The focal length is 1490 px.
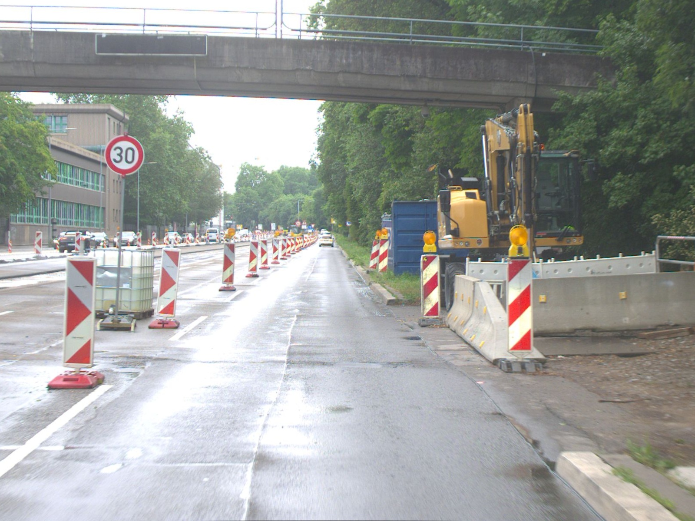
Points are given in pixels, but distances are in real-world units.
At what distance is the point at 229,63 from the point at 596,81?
8.17 m

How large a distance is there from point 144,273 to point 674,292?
8.99 metres

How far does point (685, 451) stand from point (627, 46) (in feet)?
74.1

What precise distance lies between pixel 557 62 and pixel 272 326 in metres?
12.5

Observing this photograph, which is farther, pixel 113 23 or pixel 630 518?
pixel 113 23

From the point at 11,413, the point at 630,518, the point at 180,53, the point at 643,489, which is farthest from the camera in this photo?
the point at 180,53

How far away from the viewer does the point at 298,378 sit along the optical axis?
15.5 meters

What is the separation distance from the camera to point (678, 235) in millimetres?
29461

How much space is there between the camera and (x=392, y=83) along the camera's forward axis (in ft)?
109

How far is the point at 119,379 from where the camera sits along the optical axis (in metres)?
14.9

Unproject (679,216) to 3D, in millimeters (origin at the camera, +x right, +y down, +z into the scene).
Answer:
(7023, -915, 31637)

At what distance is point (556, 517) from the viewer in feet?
26.4

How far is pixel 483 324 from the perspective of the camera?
20.8m

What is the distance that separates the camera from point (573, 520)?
800 centimetres

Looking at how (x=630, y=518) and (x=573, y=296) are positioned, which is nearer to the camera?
(x=630, y=518)

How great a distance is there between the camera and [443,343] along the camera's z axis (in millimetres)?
20548

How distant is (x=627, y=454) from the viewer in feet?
33.7

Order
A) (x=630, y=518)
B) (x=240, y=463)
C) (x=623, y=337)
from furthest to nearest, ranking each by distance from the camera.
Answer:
1. (x=623, y=337)
2. (x=240, y=463)
3. (x=630, y=518)

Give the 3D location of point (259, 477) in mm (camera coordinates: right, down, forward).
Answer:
(-546, 1336, 9220)

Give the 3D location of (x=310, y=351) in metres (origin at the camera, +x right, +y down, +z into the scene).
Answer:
(-0.47, 1.14, 18.70)

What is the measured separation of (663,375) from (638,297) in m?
6.21

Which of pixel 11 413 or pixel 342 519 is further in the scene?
pixel 11 413

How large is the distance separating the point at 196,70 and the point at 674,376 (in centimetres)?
1966
